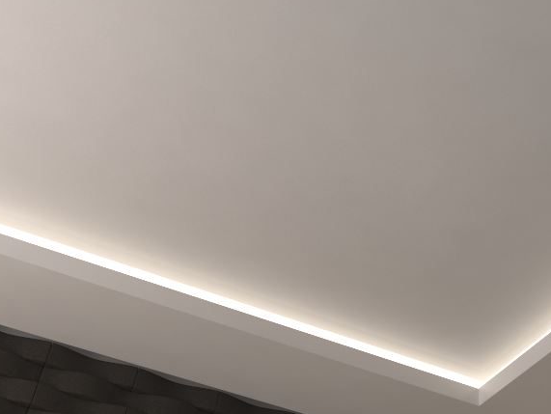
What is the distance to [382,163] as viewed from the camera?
3088 mm

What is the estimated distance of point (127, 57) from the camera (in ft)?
9.37

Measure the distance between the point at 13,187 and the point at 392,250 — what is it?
152 cm

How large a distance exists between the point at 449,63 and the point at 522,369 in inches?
66.4

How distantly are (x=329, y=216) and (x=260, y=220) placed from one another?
28 centimetres

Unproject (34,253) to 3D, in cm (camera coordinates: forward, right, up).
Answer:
(357, -97, -18)

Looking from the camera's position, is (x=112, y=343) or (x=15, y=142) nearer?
(x=15, y=142)

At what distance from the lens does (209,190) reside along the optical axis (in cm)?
333

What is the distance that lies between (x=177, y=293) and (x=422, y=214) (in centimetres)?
113

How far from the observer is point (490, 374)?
4137 millimetres

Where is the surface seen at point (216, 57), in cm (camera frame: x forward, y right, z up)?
(281, -19, 49)

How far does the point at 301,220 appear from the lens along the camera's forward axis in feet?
11.2

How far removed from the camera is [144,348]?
395 centimetres

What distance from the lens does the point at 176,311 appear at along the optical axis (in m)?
3.68

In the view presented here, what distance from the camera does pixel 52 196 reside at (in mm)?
3481

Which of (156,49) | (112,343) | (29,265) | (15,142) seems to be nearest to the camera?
(156,49)

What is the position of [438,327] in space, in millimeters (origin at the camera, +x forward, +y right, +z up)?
(3870, 745, -552)

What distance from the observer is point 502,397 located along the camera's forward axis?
3922 mm

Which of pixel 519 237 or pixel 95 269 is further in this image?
pixel 95 269

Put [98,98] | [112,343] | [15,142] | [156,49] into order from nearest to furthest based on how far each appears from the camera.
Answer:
[156,49] → [98,98] → [15,142] → [112,343]

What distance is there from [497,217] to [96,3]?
1665mm

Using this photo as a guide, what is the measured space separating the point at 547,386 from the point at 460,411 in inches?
18.3

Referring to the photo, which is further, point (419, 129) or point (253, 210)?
point (253, 210)
